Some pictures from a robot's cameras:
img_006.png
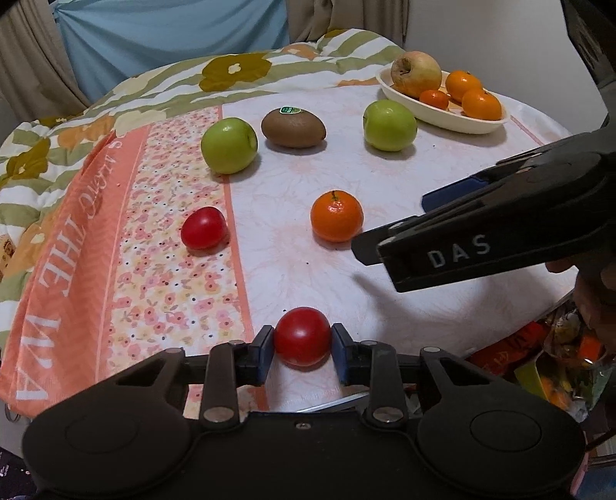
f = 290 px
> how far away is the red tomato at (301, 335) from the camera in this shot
approx. 139 mm
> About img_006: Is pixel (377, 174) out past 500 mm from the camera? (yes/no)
no
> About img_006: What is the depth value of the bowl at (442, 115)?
approx. 266 mm
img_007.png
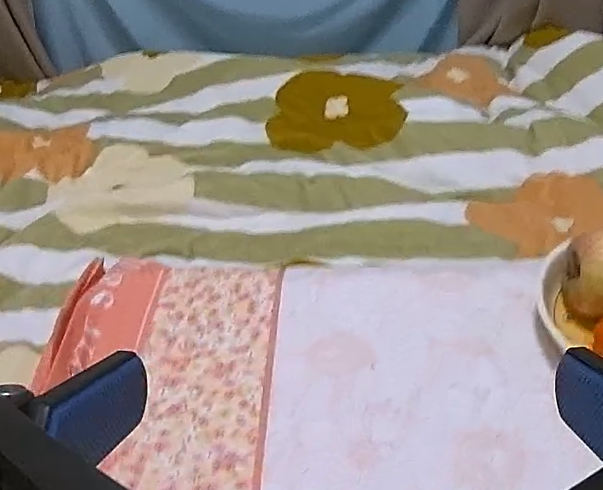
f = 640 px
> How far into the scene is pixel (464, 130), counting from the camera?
approx. 1046 mm
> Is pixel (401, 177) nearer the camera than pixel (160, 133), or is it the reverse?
pixel (401, 177)
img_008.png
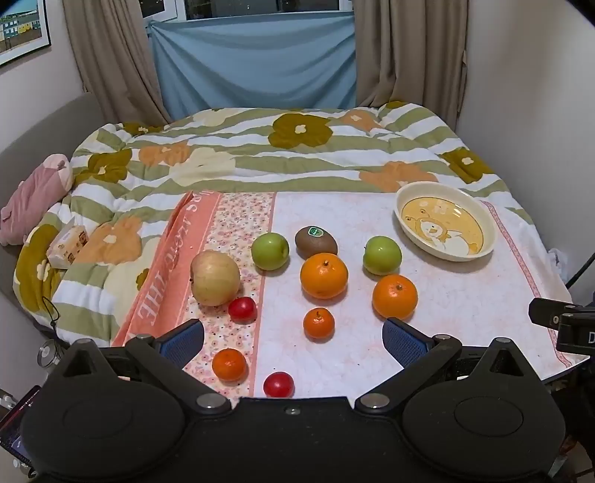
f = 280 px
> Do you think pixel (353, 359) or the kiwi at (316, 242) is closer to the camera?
pixel (353, 359)
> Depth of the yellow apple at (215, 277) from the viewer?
approx. 326 mm
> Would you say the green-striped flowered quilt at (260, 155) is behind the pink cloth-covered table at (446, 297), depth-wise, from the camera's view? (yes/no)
yes
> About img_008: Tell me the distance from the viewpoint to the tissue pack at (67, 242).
approx. 630 mm
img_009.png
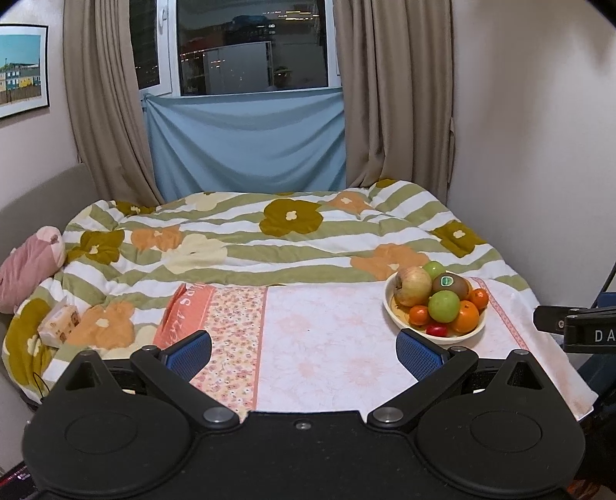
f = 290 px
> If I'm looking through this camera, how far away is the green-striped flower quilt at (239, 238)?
approx. 1080 mm
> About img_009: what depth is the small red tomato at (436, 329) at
approx. 414 mm
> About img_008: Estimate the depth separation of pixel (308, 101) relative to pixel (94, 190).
approx. 656 mm
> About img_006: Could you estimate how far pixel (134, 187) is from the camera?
approx. 263 mm
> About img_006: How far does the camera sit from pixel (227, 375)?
approx. 83 mm
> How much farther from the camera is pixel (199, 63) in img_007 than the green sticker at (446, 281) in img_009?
907 mm
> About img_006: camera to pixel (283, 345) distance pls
approx. 141 mm
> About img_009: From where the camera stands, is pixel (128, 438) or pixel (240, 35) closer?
pixel (128, 438)
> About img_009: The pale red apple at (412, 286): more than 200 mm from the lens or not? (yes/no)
yes
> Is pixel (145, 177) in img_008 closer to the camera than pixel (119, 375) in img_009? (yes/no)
no
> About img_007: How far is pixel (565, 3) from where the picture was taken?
approx. 1317 mm
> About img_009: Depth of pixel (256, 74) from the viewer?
approx. 1348 mm
